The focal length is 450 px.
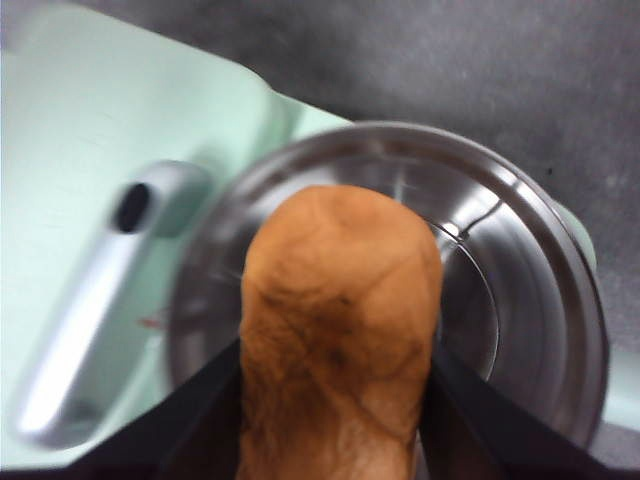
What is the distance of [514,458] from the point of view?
0.224 ft

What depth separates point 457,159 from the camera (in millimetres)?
156

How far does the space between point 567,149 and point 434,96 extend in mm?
91

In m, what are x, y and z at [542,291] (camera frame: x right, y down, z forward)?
(0.072, 0.018, 0.153)

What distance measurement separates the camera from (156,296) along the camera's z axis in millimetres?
224

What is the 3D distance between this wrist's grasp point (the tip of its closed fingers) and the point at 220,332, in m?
0.063

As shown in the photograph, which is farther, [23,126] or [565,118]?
[565,118]

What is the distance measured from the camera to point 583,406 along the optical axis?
0.144 meters

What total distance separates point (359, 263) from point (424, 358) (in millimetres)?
25

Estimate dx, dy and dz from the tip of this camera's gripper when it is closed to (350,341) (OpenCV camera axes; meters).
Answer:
(0.004, -0.007, -0.026)

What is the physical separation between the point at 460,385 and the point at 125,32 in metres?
0.250

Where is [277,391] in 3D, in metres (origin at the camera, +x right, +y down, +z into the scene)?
(-0.011, 0.033, 0.098)

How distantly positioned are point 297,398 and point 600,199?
26.4cm

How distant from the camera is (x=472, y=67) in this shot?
304mm

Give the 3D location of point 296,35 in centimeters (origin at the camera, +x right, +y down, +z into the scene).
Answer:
(-2.3, -14.7, 32.7)

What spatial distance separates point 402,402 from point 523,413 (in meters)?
0.024

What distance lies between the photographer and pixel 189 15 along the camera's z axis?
342 millimetres

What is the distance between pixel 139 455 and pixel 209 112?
0.189 m

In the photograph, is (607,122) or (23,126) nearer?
(23,126)

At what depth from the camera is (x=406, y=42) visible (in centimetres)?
31.4

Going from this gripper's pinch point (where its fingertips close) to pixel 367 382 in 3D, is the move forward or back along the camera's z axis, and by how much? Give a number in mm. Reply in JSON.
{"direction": "back", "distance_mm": 28}

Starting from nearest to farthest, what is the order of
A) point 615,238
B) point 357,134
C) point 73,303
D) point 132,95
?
point 357,134 < point 73,303 < point 132,95 < point 615,238

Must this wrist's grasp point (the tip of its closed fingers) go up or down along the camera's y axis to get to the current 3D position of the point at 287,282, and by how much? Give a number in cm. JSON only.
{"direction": "up", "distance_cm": 1.9}

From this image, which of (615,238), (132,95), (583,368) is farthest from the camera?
(615,238)

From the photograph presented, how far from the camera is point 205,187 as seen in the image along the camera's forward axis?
0.214 meters

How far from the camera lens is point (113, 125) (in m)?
0.237

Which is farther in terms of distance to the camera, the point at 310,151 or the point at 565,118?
the point at 565,118
